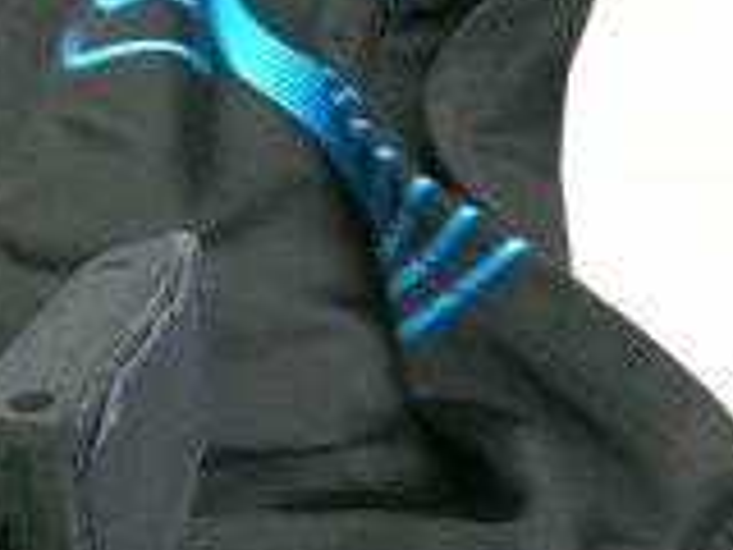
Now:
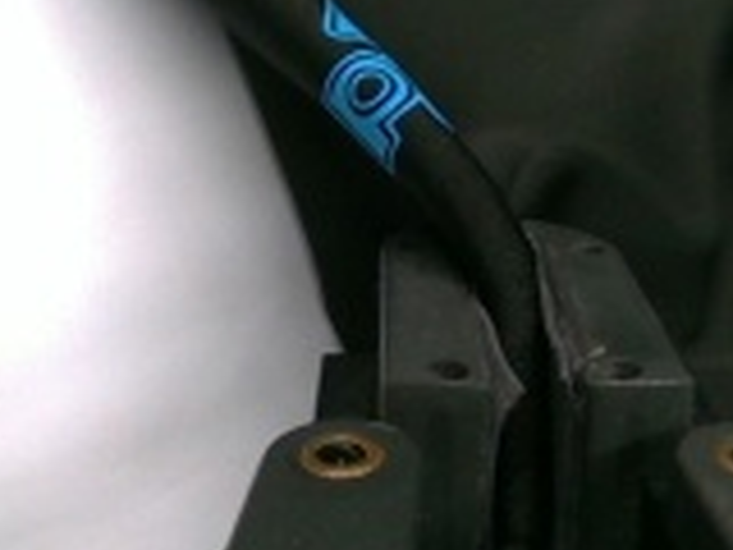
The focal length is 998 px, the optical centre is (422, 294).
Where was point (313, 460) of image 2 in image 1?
on the gripper
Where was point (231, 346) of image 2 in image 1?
out of view
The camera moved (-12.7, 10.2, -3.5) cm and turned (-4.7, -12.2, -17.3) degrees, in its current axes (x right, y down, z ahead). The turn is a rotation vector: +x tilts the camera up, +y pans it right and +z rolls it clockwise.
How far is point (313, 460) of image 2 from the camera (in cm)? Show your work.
In image 1: it moves with the camera, so can't triangulate
Depth ≈ 7.5 cm
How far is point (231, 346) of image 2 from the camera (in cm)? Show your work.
In image 1: out of view, so can't triangulate
Depth ≈ 12.8 cm
